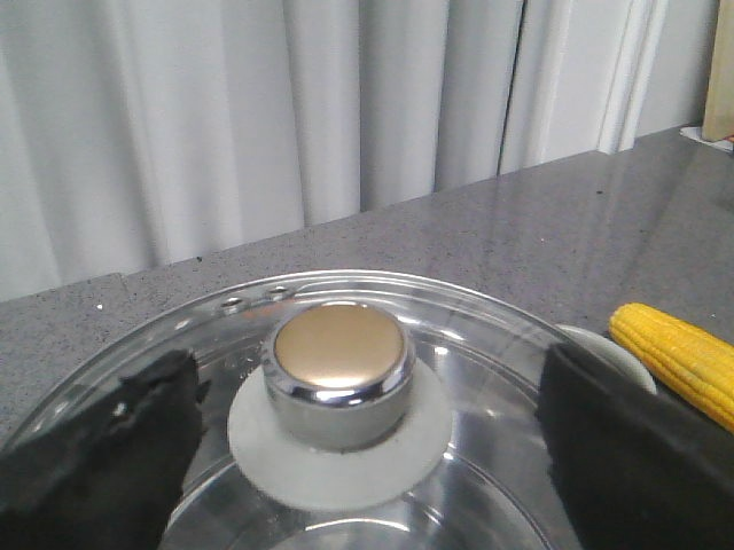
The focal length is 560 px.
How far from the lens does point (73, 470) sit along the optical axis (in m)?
0.068

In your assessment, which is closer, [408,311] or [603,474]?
[603,474]

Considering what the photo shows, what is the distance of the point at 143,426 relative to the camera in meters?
0.086

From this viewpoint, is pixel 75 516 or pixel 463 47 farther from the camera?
pixel 463 47

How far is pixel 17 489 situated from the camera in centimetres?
6.2

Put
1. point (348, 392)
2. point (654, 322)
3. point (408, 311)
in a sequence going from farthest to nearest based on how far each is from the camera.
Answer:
1. point (654, 322)
2. point (408, 311)
3. point (348, 392)

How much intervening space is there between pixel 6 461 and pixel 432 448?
0.116m

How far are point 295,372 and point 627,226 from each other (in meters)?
0.590

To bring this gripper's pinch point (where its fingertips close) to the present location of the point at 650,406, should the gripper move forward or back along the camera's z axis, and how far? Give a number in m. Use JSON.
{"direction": "back", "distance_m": 0.028}

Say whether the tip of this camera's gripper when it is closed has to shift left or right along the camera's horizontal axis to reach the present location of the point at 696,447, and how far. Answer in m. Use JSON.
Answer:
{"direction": "right", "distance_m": 0.044}

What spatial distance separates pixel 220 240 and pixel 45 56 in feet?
0.742

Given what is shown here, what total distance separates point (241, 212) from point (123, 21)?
7.88 inches

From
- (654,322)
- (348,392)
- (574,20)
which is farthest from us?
(574,20)

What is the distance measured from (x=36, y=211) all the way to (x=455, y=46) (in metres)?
0.475

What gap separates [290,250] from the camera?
0.593 meters

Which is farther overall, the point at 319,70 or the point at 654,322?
the point at 319,70

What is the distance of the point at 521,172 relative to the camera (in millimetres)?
779

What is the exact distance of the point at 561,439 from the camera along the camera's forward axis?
0.101 m

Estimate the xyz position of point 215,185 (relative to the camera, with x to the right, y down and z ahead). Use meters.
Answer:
(-0.151, -0.066, 0.558)

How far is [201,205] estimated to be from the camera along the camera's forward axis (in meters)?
0.563

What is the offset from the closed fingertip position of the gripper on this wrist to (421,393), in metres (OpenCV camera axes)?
(0.017, 0.012, 0.063)

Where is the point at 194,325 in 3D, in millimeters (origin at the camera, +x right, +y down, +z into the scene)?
(-82, 35, 270)

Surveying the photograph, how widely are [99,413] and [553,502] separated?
0.741ft

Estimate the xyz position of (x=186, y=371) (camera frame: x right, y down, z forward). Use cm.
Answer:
(-3.3, 2.2, 10.3)

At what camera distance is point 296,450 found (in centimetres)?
15.9

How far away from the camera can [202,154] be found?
0.537m

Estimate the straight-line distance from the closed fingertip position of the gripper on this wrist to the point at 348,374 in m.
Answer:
0.038
